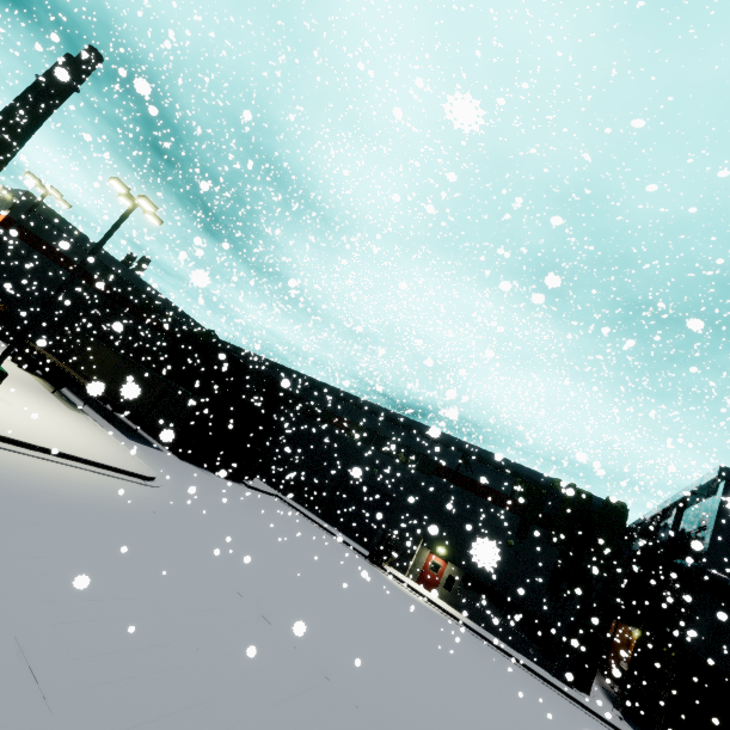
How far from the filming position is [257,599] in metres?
11.0

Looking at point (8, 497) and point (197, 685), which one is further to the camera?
point (8, 497)

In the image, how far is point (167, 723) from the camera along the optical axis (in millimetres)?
5434

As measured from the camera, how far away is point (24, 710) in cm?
455

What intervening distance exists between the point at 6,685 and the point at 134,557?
5020 millimetres

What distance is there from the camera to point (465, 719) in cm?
1089

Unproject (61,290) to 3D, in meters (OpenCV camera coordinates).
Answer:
(-12.42, -2.99, 15.63)

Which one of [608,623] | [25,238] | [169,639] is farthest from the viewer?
[25,238]

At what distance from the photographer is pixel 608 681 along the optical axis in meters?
13.8

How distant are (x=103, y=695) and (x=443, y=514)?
26061 mm

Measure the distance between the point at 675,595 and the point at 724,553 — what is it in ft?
22.0

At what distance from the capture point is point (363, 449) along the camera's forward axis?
110ft

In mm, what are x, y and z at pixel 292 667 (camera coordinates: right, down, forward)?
(-1667, 6922, 8603)

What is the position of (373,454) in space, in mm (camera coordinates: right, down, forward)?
(709, 7846, 32971)

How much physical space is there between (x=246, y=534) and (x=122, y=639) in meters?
10.6

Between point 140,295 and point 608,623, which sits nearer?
point 608,623

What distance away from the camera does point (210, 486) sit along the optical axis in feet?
72.6

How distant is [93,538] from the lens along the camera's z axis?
9.32m

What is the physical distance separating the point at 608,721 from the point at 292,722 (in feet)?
70.2

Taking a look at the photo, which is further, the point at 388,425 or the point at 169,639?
the point at 388,425

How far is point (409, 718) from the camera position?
30.3 feet

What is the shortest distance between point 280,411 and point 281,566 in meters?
24.7

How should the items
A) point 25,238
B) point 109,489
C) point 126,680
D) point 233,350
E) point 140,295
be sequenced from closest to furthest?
point 126,680 → point 109,489 → point 25,238 → point 140,295 → point 233,350
